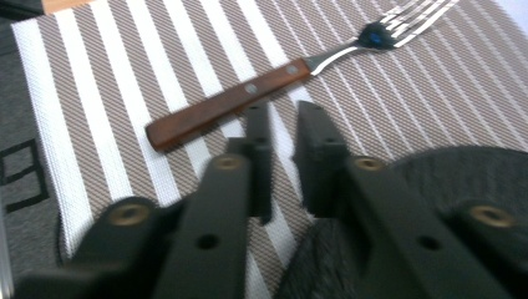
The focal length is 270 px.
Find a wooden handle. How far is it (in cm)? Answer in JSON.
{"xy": [173, 128], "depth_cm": 14.1}
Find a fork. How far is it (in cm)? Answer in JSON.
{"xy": [407, 20], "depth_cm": 18.1}
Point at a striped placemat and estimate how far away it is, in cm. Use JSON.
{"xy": [127, 59], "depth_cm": 16.5}
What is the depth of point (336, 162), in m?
0.084
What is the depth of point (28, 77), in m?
0.158
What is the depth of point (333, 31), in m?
0.176
